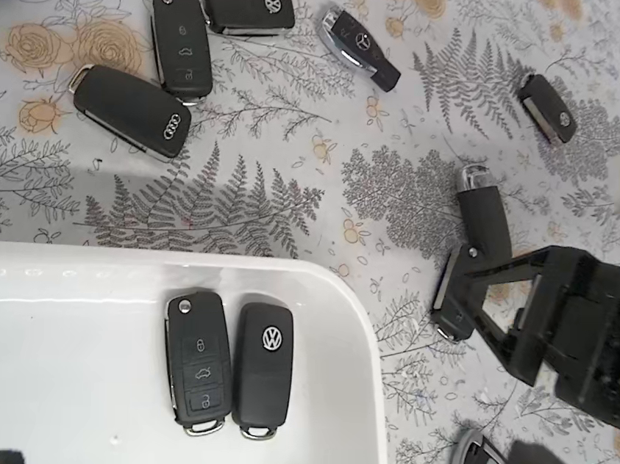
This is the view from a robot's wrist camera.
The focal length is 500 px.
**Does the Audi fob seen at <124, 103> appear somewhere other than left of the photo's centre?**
No.

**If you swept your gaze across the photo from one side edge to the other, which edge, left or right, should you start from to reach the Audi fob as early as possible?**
Left.

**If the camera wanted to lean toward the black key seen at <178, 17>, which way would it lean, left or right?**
Left.

